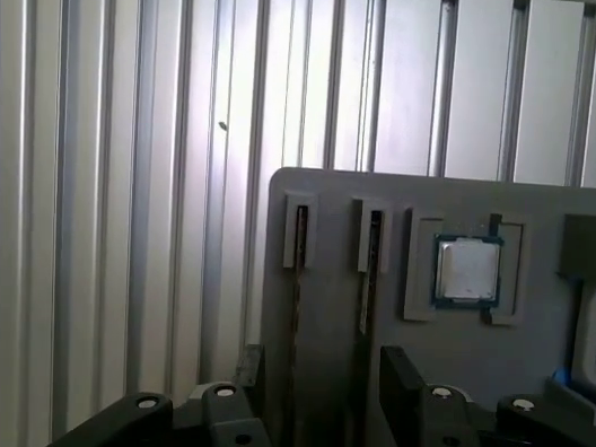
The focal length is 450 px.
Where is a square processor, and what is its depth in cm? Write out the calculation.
Location: (469, 260)
Endpoints: (465, 307), (469, 237)
Apparent span = sqrt((469 - 465)^2 + (307 - 237)^2) = 70 px
True span ≈ 3.7 cm
Distance from the camera = focal length * true span / apparent span = 450 * 3.7 / 70 = 23.8 cm
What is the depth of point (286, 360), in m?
0.238
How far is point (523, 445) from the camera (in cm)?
9.9
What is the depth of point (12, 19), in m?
0.227
